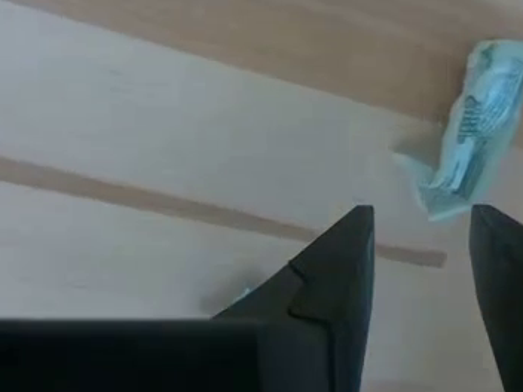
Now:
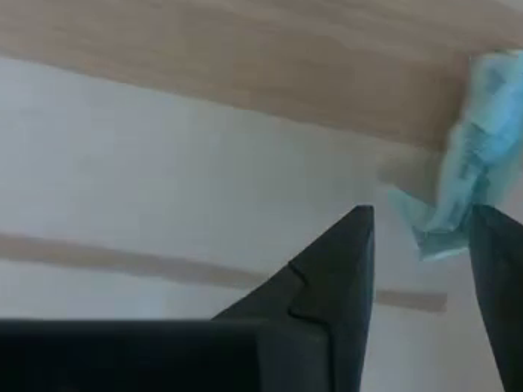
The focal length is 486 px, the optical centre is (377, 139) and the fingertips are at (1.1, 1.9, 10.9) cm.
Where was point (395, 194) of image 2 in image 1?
[402, 160]
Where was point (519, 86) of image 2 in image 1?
[508, 69]
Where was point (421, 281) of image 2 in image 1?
[424, 239]
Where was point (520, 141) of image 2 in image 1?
[510, 118]
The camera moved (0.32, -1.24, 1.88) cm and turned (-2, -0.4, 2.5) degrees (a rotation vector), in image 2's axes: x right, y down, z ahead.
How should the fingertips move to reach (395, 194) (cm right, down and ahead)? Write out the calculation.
In image 1: (402, 160)
Lens distortion: small
Without the rotation = (402, 160) rotated by (2, 0.4, -2.5) degrees = (406, 142)
Parallax in y = 142 - 194 = -52 px
Pixels from centre = 142 - 139 = 3 px
Depth = (focal length · move down - pixels from centre · move ahead) / parallax = (486 · (-1.24) - 3 · 1.88) / (-52) = (-602.64 - 5.64) / (-52) = -608.28 / (-52) = 11.7 cm
Right of the camera = (x - centre x) · depth / focal length = (395 - 377) · 11.7 / 486 = 0.4 cm
Down from the camera = (y - centre y) · depth / focal length = (194 - 139) · 11.7 / 486 = 1.3 cm
Offset = (right, down, depth) - fingertips = (0.4, 1.3, 11.7) - (1.1, 1.9, 10.9) = (-0.7, -0.6, 0.8) cm
Between the fingers? maybe
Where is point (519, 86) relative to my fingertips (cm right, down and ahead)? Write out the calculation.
In image 1: (508, 69)
Lens distortion: small
Without the rotation = (508, 69) rotated by (2, 0.4, -2.5) degrees = (509, 46)
Parallax in y = 46 - 86 = -40 px
Pixels from centre = 46 - 139 = -93 px
Depth = (focal length · move down - pixels from centre · move ahead) / parallax = (486 · (-1.24) - (-93) · 1.88) / (-40) = (-602.64 - (-174.84)) / (-40) = -427.8 / (-40) = 10.7 cm
Right of the camera = (x - centre x) · depth / focal length = (519 - 377) · 10.7 / 486 = 3.1 cm
Down from the camera = (y - centre y) · depth / focal length = (86 - 139) · 10.7 / 486 = -1.2 cm
Offset = (right, down, depth) - fingertips = (3.1, -1.2, 10.7) - (1.1, 1.9, 10.9) = (2.0, -3.1, -0.2) cm
Between the fingers? no
